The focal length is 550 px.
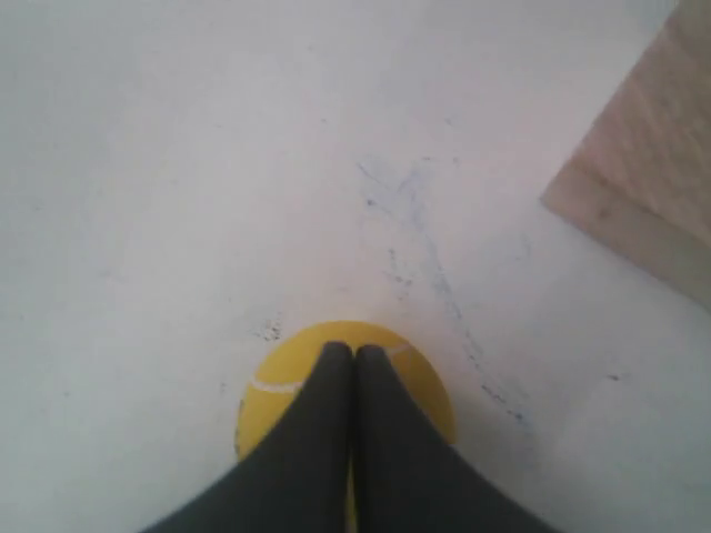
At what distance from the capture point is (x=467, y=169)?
16.4cm

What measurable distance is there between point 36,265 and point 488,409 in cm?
16.2

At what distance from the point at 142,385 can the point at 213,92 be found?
101mm

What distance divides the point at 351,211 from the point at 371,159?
1.7 cm

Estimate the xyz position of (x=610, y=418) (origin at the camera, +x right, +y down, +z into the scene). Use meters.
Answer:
(0.070, 0.048, 0.152)

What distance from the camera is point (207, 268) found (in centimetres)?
18.2

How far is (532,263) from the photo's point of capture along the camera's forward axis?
0.521 feet

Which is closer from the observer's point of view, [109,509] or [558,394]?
[558,394]

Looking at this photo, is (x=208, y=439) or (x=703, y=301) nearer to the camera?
(x=703, y=301)

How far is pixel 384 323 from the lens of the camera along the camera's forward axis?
0.550 feet

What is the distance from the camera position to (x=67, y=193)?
195 millimetres

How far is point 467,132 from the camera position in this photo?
165 millimetres

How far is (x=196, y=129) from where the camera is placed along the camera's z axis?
185mm

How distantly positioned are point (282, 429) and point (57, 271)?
0.148 m

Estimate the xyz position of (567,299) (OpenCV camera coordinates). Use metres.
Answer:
(0.060, 0.016, 0.156)

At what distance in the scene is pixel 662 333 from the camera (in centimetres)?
15.0
